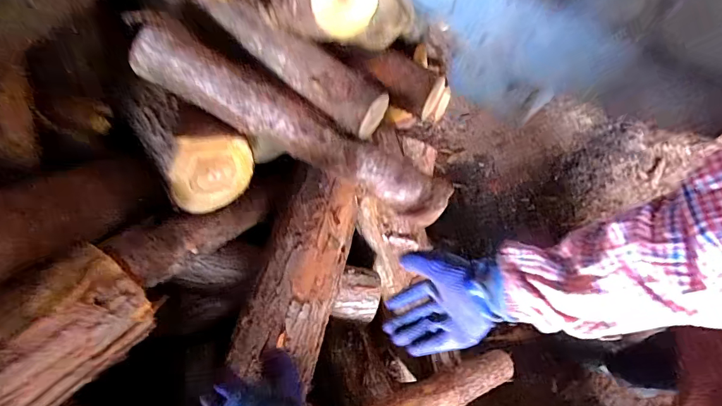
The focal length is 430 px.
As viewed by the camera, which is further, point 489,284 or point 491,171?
point 491,171

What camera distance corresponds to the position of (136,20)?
1.897 ft

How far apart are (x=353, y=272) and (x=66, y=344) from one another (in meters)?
0.453

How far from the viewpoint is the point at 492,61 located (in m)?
0.400

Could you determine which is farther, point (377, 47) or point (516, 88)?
point (377, 47)

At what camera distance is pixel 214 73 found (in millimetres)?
580

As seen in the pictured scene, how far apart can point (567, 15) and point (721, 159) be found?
14.5 centimetres

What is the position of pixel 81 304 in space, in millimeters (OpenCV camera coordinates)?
(-273, 99, 423)

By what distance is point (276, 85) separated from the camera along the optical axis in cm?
64.0

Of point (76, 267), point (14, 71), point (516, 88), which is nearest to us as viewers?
point (516, 88)

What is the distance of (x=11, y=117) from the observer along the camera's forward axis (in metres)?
0.537

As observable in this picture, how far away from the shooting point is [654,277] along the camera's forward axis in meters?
0.336

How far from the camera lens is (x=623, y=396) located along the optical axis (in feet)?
3.248

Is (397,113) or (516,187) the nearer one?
(397,113)

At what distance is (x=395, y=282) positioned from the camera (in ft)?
2.763

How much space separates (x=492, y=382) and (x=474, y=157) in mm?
755

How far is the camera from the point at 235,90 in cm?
58.6

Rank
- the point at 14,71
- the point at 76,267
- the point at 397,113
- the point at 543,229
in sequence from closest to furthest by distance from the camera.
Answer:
the point at 76,267
the point at 14,71
the point at 397,113
the point at 543,229

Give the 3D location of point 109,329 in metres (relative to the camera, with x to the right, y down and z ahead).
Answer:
(-0.255, 0.128, 0.438)

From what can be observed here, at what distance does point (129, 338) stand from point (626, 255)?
0.492 m

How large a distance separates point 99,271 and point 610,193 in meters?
1.337

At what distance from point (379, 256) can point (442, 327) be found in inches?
12.91

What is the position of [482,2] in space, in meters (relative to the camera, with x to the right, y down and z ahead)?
(0.101, -0.166, 0.359)
